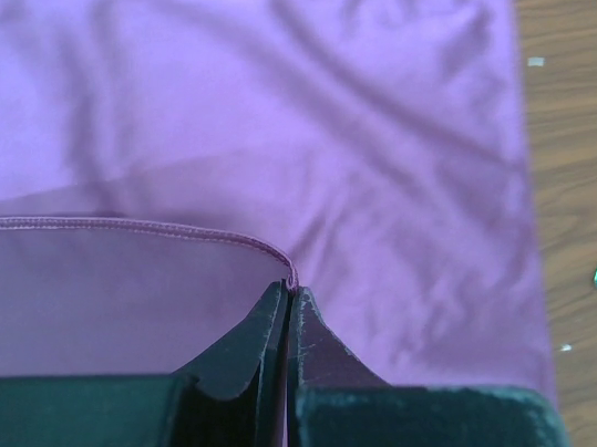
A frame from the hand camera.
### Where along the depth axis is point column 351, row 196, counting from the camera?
I'd estimate 25.9 cm.

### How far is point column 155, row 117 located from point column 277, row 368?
About 19.3 cm.

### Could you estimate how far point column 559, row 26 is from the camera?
It's 28.1 cm away.

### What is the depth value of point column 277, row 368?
Roughly 8.3 cm.

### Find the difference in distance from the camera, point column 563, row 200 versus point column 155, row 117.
Close to 4.5 cm.

